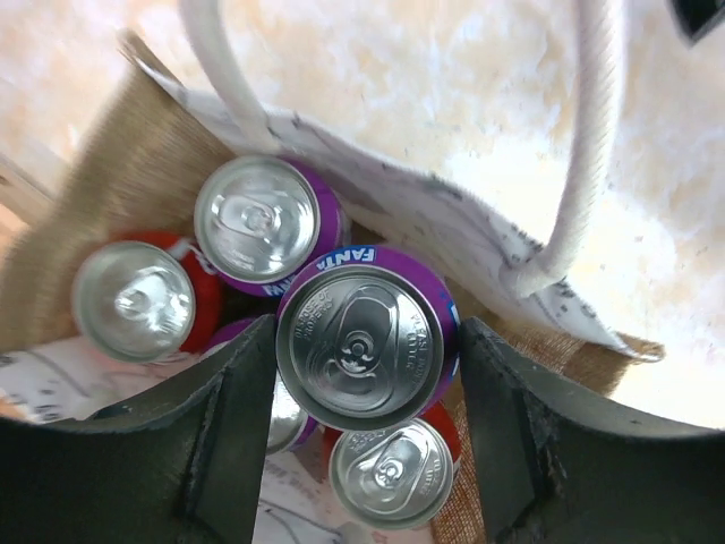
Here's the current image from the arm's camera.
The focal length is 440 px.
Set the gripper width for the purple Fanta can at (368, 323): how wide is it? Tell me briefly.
The real width of the purple Fanta can at (368, 323) is roughly 5.6 cm.
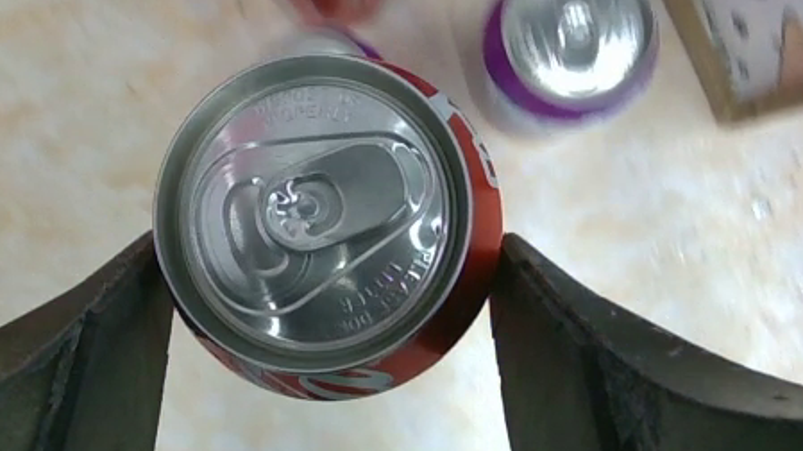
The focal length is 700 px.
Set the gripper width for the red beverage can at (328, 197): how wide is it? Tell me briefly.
The real width of the red beverage can at (328, 197) is roughly 6.3 cm.
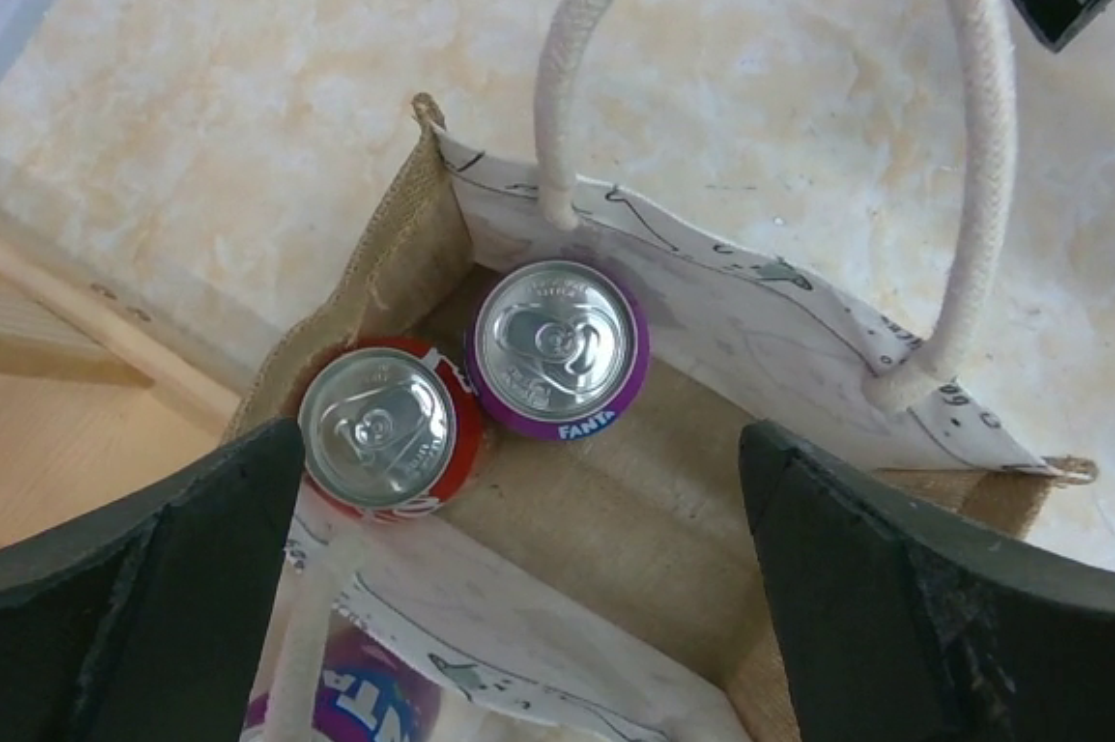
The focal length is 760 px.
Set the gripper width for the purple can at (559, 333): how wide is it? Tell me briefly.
The real width of the purple can at (559, 333) is roughly 6.1 cm.
